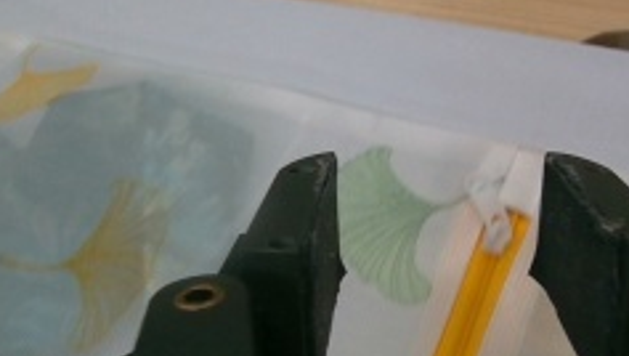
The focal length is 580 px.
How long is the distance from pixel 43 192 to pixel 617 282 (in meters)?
0.210

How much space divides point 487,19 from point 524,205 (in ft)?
0.364

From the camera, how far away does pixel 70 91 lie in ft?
0.867

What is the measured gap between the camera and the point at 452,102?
0.666 ft

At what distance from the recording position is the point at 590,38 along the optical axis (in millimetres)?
222

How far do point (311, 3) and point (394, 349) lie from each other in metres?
0.162

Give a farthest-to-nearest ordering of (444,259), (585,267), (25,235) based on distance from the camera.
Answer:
(25,235)
(444,259)
(585,267)

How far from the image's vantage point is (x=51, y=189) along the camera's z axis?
22.8 cm

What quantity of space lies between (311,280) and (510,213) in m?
0.113

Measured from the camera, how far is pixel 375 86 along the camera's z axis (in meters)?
0.220

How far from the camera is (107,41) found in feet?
0.951

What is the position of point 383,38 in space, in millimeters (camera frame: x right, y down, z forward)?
(29, -57, 234)

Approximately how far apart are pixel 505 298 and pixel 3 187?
18.9cm

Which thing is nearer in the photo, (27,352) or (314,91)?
(27,352)

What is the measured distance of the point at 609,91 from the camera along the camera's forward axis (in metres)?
0.182

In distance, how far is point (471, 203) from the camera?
178 mm

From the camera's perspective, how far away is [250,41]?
26.1 centimetres

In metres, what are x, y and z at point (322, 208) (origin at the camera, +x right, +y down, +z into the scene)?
(0.002, 0.005, 0.089)

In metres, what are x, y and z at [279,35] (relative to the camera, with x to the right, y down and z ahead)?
(-0.014, -0.062, 0.256)

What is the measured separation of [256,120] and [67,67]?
0.103 meters

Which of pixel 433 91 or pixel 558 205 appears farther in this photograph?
pixel 433 91

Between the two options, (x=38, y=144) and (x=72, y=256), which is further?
(x=38, y=144)

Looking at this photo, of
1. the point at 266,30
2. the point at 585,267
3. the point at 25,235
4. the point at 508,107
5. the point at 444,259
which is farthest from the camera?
the point at 266,30
